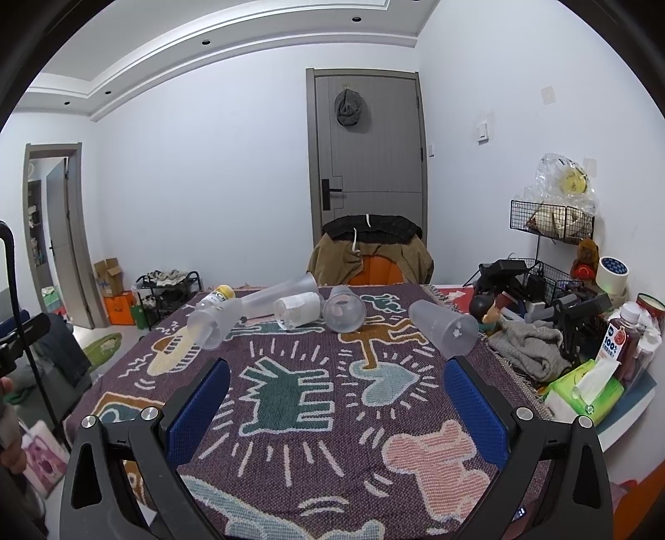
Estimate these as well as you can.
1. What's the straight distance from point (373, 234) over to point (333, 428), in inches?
Approximately 41.9 in.
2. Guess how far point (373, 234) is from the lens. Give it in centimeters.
Approximately 124.7 cm.
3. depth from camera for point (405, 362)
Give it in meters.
Approximately 0.420 m.
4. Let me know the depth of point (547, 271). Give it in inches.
Approximately 24.9 in.
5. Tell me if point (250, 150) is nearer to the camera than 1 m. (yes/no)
No.
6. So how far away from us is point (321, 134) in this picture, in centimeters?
Approximately 164.8 cm.
